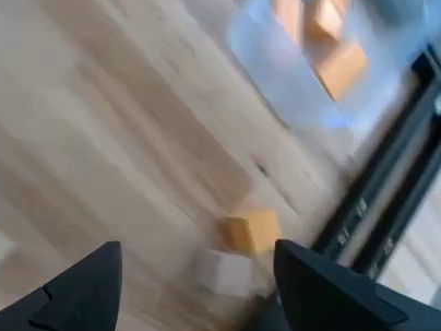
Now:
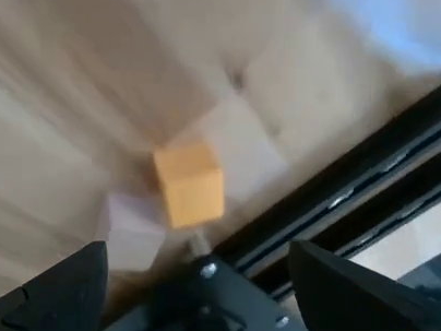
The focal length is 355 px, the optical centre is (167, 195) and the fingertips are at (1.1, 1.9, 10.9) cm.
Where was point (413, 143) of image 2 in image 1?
[366, 193]
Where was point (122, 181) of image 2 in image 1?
[211, 240]
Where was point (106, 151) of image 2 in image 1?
[201, 216]
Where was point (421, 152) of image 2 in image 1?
[374, 200]
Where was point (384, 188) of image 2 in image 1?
[369, 231]
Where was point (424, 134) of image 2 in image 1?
[368, 186]
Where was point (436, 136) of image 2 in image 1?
[376, 188]
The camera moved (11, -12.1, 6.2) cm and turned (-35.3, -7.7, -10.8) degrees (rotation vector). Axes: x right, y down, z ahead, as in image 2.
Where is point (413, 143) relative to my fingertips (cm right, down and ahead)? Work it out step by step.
In image 1: (366, 193)
Lens distortion: small
Without the rotation = (366, 193) rotated by (35.3, 7.7, 10.8) degrees = (504, -11)
Parallax in y = -11 − 143 = -154 px
Pixels from centre = -11 − 195 = -206 px
Depth = (focal length × move down − pixels from centre × move ahead) ÷ parallax = (355 × (-12.1) − (-206) × 6.2) ÷ (-154) = (-4295.5 − (-1277.2)) ÷ (-154) = -3018.3 ÷ (-154) = 19.6 cm
Right of the camera = (x − centre x) × depth ÷ focal length = (413 − 167) × 19.6 ÷ 355 = 13.6 cm
Down from the camera = (y − centre y) × depth ÷ focal length = (143 − 195) × 19.6 ÷ 355 = -2.9 cm
From the fingertips = (right, down, depth) − fingertips = (13.6, -2.9, 19.6) − (1.1, 1.9, 10.9) = (12.5, -4.8, 8.7) cm
Is that point where the fingertips would close? no
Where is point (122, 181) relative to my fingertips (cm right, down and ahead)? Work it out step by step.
In image 1: (211, 240)
Lens distortion: small
Without the rotation = (211, 240) rotated by (35.3, 7.7, 10.8) degrees = (283, 19)
Parallax in y = 19 − 181 = -162 px
Pixels from centre = 19 − 195 = -176 px
Depth = (focal length × move down − pixels from centre × move ahead) ÷ parallax = (355 × (-12.1) − (-176) × 6.2) ÷ (-162) = (-4295.5 − (-1091.2)) ÷ (-162) = -3204.3 ÷ (-162) = 19.8 cm
Right of the camera = (x − centre x) × depth ÷ focal length = (122 − 167) × 19.8 ÷ 355 = -2.5 cm
Down from the camera = (y − centre y) × depth ÷ focal length = (181 − 195) × 19.8 ÷ 355 = -0.8 cm
From the fingertips = (right, down, depth) − fingertips = (-2.5, -0.8, 19.8) − (1.1, 1.9, 10.9) = (-3.6, -2.7, 8.9) cm
Is that point where the fingertips would close? no
